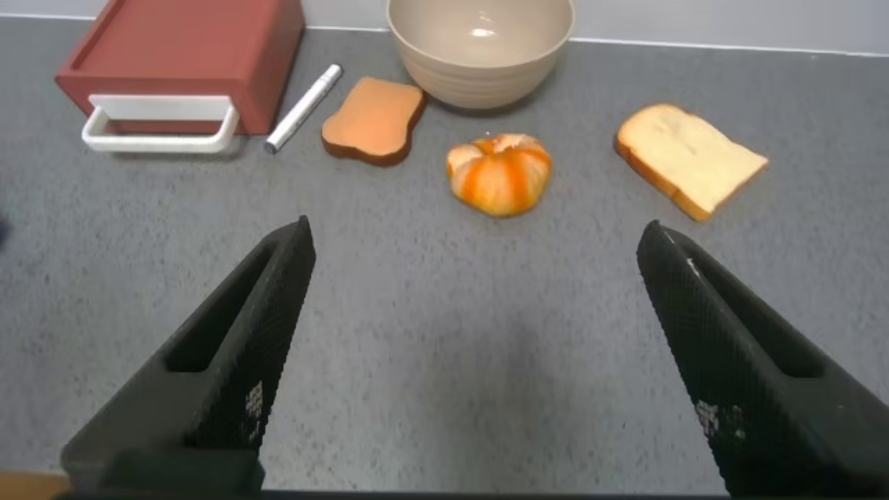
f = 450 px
Prompt: Suppose the image were accidentally flipped left-to-right. On which side of centre would the red box at 164,47 then be, right or left?
Response: Right

Prompt: After a left-right mirror of this image, would the white handle at 211,109 sit in the right or left half?
Response: Right

Prompt: To keep the white handle at 211,109 in the shot while discarding one half, right or left, which half goes?
Response: Right

